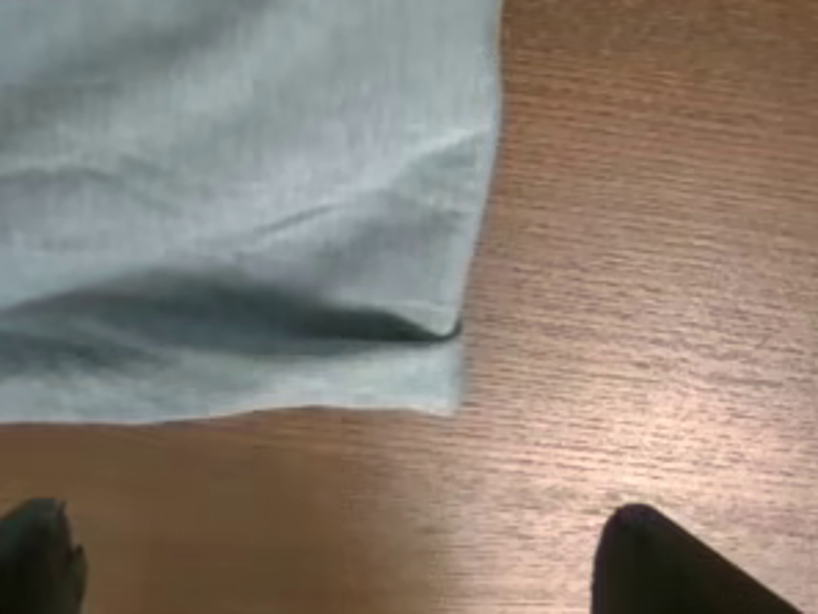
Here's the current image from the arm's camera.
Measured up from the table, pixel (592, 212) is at 0 mm.
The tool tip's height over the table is 141 mm.
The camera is 221 mm above the table.
